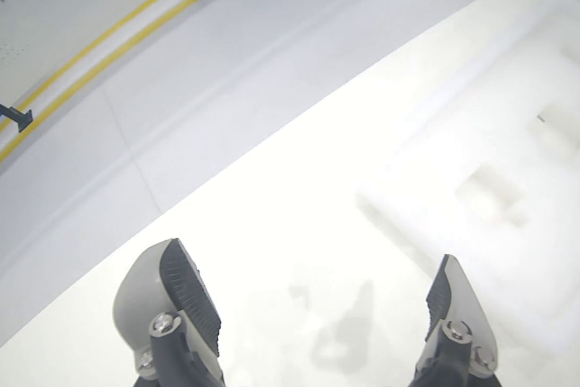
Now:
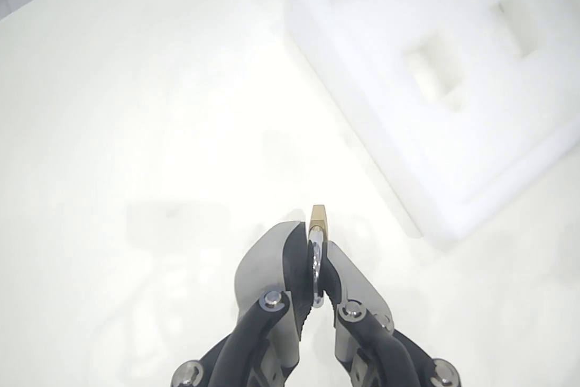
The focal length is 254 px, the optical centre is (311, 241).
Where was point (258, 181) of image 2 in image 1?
[350, 314]
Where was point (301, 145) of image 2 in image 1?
[382, 278]
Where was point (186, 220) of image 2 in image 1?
[296, 353]
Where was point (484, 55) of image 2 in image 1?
[535, 166]
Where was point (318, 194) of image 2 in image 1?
[405, 319]
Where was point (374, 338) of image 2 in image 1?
on the gripper
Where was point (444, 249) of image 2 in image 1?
[549, 356]
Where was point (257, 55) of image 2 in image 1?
[336, 215]
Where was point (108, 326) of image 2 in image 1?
out of view
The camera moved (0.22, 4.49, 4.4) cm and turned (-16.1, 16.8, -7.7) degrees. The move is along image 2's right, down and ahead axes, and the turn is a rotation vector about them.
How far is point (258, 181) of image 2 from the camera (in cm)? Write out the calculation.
Match in image 1: (350, 314)
Lens distortion: small
Without the rotation = (350, 314) rotated by (16.1, -16.8, 7.7) degrees = (270, 240)
Parallax in y = 240 - 181 = 59 px
Pixels from centre = 240 - 241 = -1 px
Depth = (focal length × move down - pixels from centre × move ahead) / parallax = (254 × 4.49 - (-1) × 4.4) / 59 = (1140.46 - (-4.4)) / 59 = 1144.86 / 59 = 19.4 cm
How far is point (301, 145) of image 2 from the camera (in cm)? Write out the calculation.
Match in image 1: (382, 278)
Lens distortion: small
Without the rotation = (382, 278) rotated by (16.1, -16.8, 7.7) degrees = (305, 210)
Parallax in y = 210 - 145 = 65 px
Pixels from centre = 210 - 241 = -31 px
Depth = (focal length × move down - pixels from centre × move ahead) / parallax = (254 × 4.49 - (-31) × 4.4) / 65 = (1140.46 - (-136.4)) / 65 = 1276.86 / 65 = 19.6 cm
